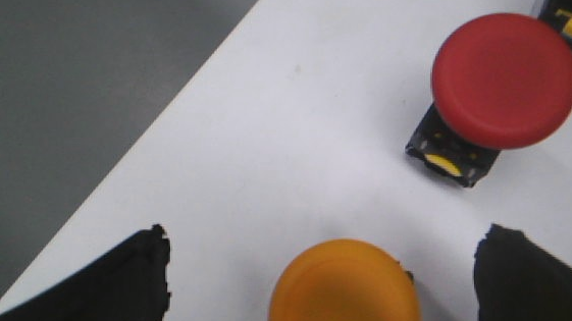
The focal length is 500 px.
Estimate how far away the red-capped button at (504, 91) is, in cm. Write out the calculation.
Actual span ≈ 3.8 cm
Endpoints: (504, 13), (504, 148)
Span in the image = 148 - 13 = 135 px
Distance from the camera = focal length · actual span / span in the image = 500 · 3.8 / 135 = 14.1 cm
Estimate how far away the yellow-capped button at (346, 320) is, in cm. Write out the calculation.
Actual span ≈ 3.7 cm
Endpoints: (269, 320), (419, 320)
Span in the image = 419 - 269 = 150 px
Distance from the camera = focal length · actual span / span in the image = 500 · 3.7 / 150 = 12.3 cm
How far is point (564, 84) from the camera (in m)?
0.133
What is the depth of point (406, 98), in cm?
21.3
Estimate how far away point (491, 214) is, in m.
0.200
